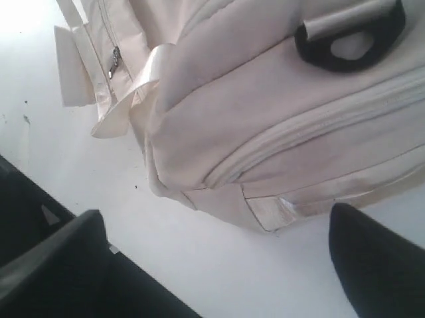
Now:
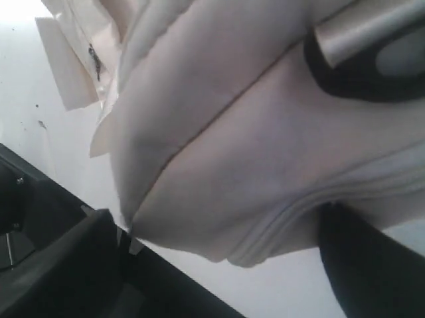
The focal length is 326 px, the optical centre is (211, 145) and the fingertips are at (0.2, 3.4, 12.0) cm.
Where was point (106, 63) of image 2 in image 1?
[128, 62]
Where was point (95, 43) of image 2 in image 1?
[122, 46]
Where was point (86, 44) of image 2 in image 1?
[111, 47]
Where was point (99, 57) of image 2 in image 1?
[123, 57]
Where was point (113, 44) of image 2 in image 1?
[142, 47]
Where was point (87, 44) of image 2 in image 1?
[112, 47]
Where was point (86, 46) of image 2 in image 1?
[110, 48]
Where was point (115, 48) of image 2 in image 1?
[142, 50]
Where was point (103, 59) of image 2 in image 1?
[126, 58]
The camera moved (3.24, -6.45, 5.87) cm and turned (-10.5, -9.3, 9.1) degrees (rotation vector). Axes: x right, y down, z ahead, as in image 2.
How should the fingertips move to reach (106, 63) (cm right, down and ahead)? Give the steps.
Same point in image 1: (128, 62)
Lens distortion: small
With the camera's turn undone = (128, 62) rotated by (10.5, 9.3, -9.1) degrees = (162, 9)
Parallax in x = 162 − 106 = 56 px
Pixels from centre = 162 − 211 = -49 px
Depth = (focal length × move right − pixels from centre × move ahead) ÷ parallax = (326 × 3.24 − (-49) × 5.87) ÷ 56 = (1056.24 − (-287.63)) ÷ 56 = 1343.87 ÷ 56 = 24.0 cm
Right of the camera = (x − centre x) × depth ÷ focal length = (106 − 211) × 24.0 ÷ 326 = -7.7 cm
Down from the camera = (y − centre y) × depth ÷ focal length = (63 − 145) × 24.0 ÷ 326 = -6.0 cm
From the fingertips = (right, down, depth) − fingertips = (-7.7, -6.0, 24.0) − (0.2, 3.4, 12.0) = (-7.9, -9.4, 12.0) cm
Between the fingers? no
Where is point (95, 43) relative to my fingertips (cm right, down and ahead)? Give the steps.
Same point in image 1: (122, 46)
Lens distortion: small
With the camera's turn undone = (122, 46) rotated by (10.5, 9.3, -9.1) degrees = (153, -7)
Parallax in x = 153 − 95 = 58 px
Pixels from centre = 153 − 211 = -58 px
Depth = (focal length × move right − pixels from centre × move ahead) ÷ parallax = (326 × 3.24 − (-58) × 5.87) ÷ 58 = (1056.24 − (-340.46)) ÷ 58 = 1396.7 ÷ 58 = 24.1 cm
Right of the camera = (x − centre x) × depth ÷ focal length = (95 − 211) × 24.1 ÷ 326 = -8.6 cm
Down from the camera = (y − centre y) × depth ÷ focal length = (43 − 145) × 24.1 ÷ 326 = -7.5 cm
From the fingertips = (right, down, depth) − fingertips = (-8.6, -7.5, 24.1) − (0.2, 3.4, 12.0) = (-8.8, -10.9, 12.1) cm
Between the fingers? no
